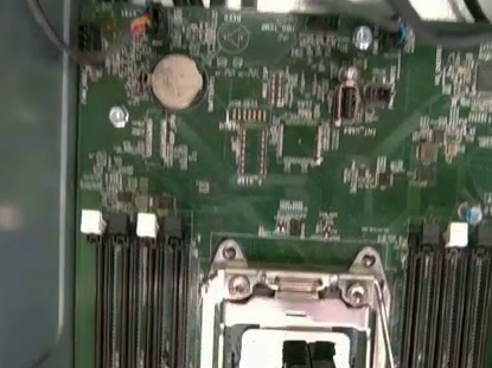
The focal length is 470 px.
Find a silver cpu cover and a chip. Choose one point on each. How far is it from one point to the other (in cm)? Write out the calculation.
Silver cpu cover: pixel (257, 307), depth ≈ 18.4 cm
Chip: pixel (490, 73), depth ≈ 18.5 cm
Gap across the image ≈ 13.0 cm
Depth gap = 18.5 - 18.4 = 0.1 cm
Distance = √(gap across the image² + depth gap²) = √(13.0² + 0.1²) = 13.0 cm
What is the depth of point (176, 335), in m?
0.19
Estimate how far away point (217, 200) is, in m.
0.19
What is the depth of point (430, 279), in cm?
18.8
